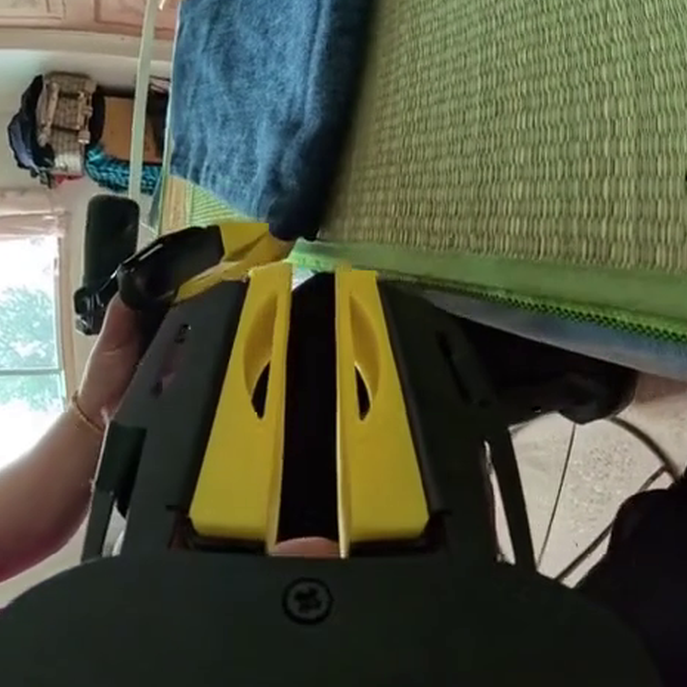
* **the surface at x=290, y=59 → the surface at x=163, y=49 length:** 225.0 cm
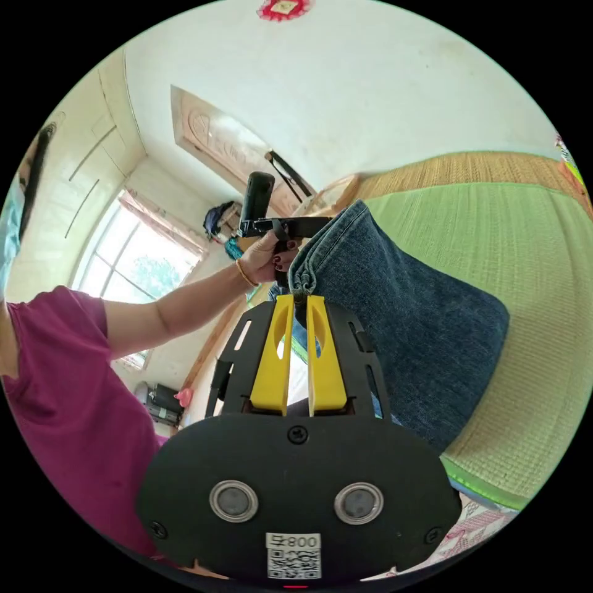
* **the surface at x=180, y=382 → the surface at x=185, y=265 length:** 269.9 cm
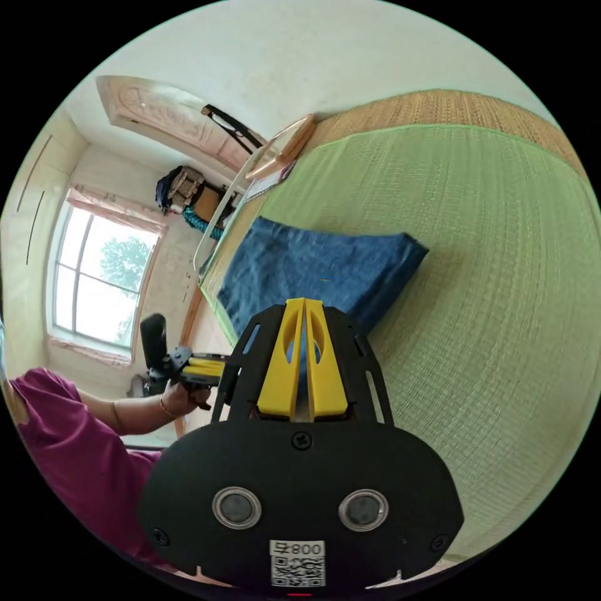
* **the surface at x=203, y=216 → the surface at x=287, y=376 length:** 272.7 cm
